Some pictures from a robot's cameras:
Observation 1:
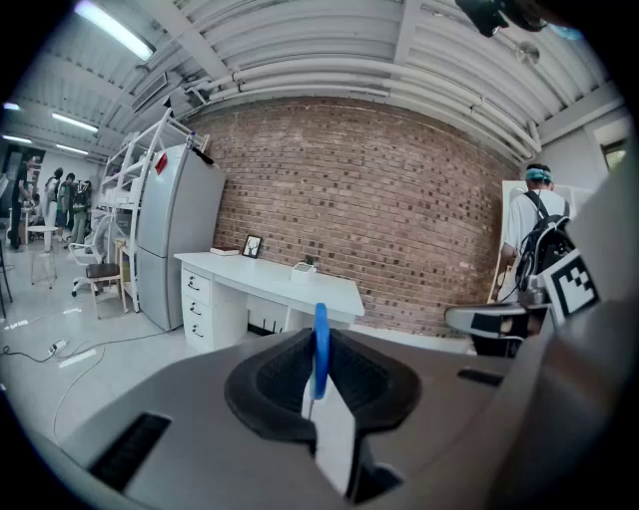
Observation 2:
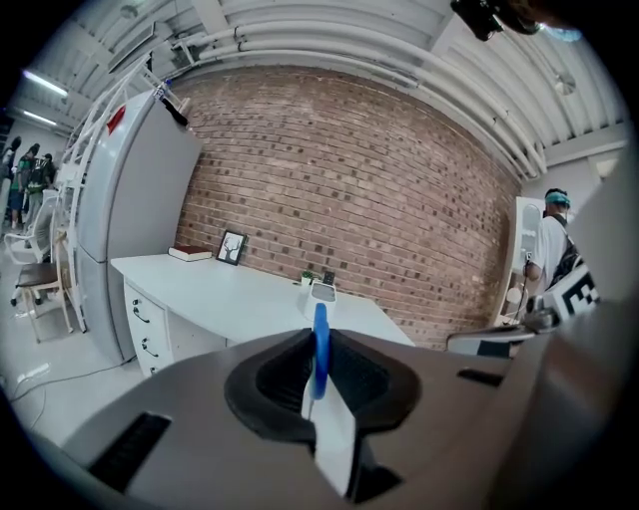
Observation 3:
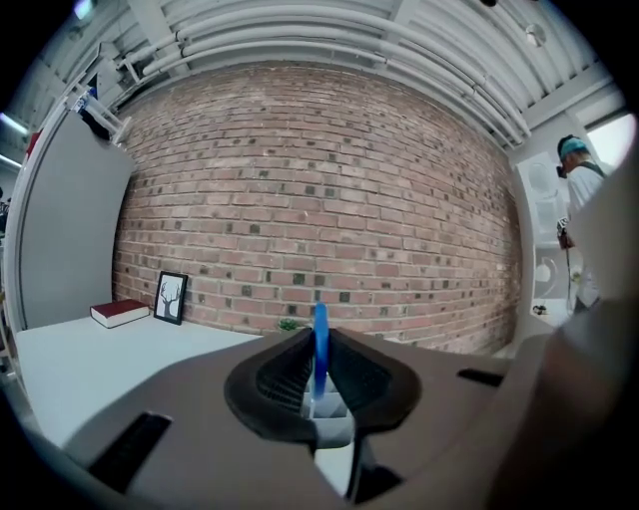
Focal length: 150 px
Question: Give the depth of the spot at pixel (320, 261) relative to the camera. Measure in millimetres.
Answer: 567 millimeters

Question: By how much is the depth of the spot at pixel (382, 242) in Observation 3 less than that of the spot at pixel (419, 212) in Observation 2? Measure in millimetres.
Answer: 331 millimeters

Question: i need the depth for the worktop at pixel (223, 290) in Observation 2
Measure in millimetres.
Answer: 509 millimeters

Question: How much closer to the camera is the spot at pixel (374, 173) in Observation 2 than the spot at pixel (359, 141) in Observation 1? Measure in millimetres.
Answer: 264 millimeters

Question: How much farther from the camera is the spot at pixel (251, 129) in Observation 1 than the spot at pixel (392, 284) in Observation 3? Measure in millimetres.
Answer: 707 millimeters

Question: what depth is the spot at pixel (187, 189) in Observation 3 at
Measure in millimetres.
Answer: 524 millimeters

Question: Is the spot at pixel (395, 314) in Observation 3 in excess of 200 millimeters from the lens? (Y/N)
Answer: Y

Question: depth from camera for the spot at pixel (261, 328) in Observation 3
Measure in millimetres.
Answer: 525 millimeters

